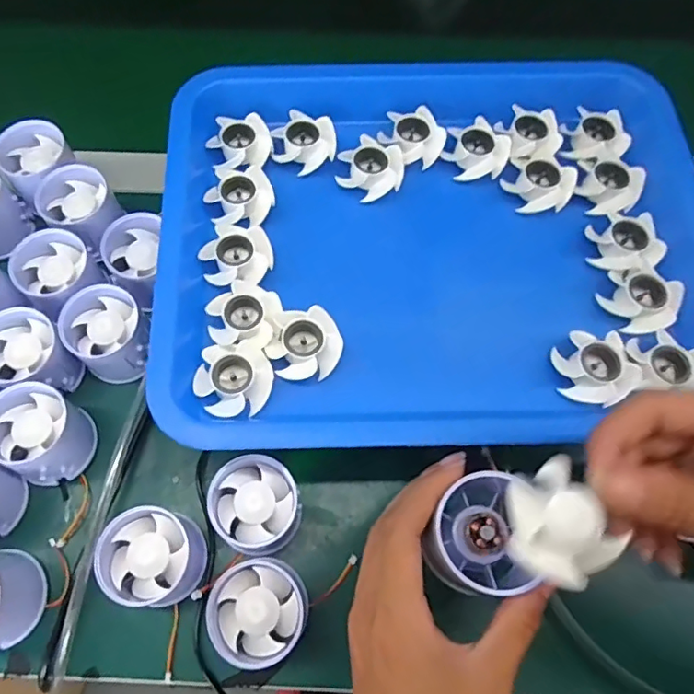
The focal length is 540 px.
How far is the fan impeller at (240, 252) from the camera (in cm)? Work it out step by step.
Opposite edges: (197, 256), (274, 256)
Physical size ≈ 4.8 cm
Size in the image = 274 − 197 = 77 px
Depth = focal length × physical size ÷ size in the image = 540 × 4.8 ÷ 77 = 33.7 cm
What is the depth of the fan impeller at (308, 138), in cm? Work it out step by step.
Opposite edges: (301, 111), (301, 176)
Physical size ≈ 4.5 cm
Size in the image = 176 − 111 = 65 px
Depth = focal length × physical size ÷ size in the image = 540 × 4.5 ÷ 65 = 37.4 cm
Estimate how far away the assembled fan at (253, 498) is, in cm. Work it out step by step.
Opposite edges: (253, 453), (253, 556)
Physical size ≈ 6.4 cm
Size in the image = 556 − 453 = 103 px
Depth = focal length × physical size ÷ size in the image = 540 × 6.4 ÷ 103 = 33.6 cm
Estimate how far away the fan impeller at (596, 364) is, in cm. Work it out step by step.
Opposite edges: (554, 368), (641, 368)
Physical size ≈ 5.0 cm
Size in the image = 641 − 554 = 87 px
Depth = focal length × physical size ÷ size in the image = 540 × 5.0 ÷ 87 = 31.0 cm
